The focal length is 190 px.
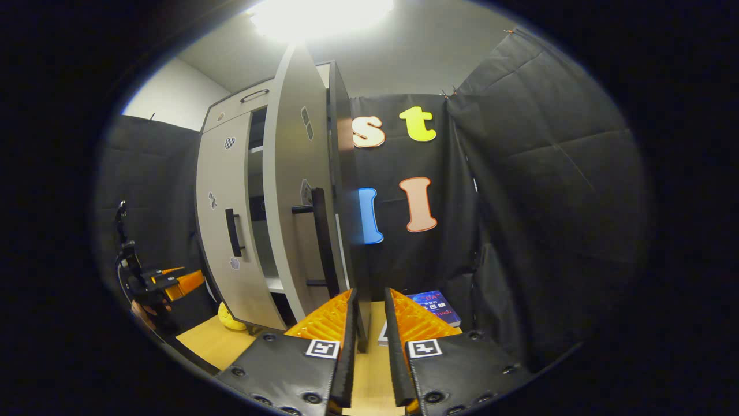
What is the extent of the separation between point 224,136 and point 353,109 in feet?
2.77

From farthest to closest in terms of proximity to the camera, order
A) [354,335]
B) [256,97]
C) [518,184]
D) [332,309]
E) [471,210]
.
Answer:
[471,210]
[518,184]
[256,97]
[332,309]
[354,335]

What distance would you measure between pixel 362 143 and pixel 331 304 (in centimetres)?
101.6

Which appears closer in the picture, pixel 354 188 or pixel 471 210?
pixel 354 188

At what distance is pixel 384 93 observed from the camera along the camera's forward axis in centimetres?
101.3

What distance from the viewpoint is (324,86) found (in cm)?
36.5

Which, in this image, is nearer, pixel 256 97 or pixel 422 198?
pixel 256 97

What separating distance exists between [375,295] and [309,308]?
0.90m

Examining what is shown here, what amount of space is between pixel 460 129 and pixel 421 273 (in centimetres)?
96.6

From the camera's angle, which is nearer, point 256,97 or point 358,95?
point 256,97

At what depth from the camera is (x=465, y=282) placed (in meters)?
0.91

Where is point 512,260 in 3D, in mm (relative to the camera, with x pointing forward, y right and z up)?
(642, 646, -249)

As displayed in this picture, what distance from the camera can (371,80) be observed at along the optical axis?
1.01 m

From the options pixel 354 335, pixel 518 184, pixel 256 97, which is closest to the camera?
pixel 354 335

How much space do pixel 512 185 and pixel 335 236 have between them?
699 millimetres

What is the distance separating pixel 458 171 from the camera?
0.94 metres

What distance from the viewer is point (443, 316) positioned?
52.3cm

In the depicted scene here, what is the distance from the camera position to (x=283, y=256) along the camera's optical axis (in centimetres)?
16.3

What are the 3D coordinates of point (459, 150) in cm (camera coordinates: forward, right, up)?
(93.1, 50.5, 40.0)

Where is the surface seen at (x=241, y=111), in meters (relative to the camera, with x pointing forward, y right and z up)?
(0.395, -0.410, 0.361)

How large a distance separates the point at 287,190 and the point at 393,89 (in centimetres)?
126.0

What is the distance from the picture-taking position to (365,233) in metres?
0.93

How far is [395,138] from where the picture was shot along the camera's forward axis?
0.99 metres
